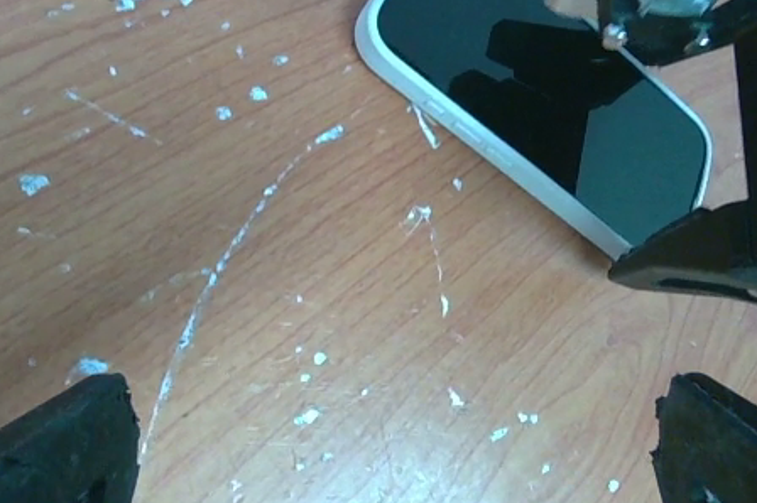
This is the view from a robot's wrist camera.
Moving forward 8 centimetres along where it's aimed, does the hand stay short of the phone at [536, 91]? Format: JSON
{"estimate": true}
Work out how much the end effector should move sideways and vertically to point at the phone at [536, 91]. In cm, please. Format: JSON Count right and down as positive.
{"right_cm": 4.9, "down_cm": -0.1}
